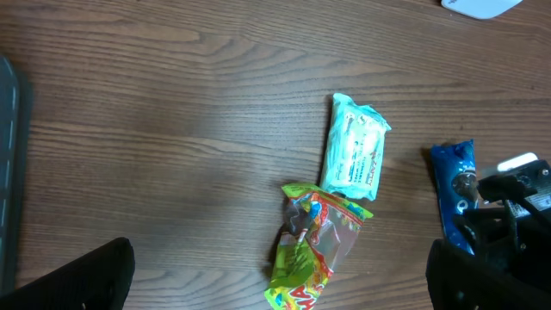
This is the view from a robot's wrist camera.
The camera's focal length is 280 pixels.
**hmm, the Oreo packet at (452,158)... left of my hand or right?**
Right.

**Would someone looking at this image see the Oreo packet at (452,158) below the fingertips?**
No.

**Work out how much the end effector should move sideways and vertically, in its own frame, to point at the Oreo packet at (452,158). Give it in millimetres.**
Right: 232 mm and down: 91 mm.

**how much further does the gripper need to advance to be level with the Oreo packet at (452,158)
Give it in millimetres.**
257 mm.

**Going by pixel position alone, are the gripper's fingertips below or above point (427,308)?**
Above.

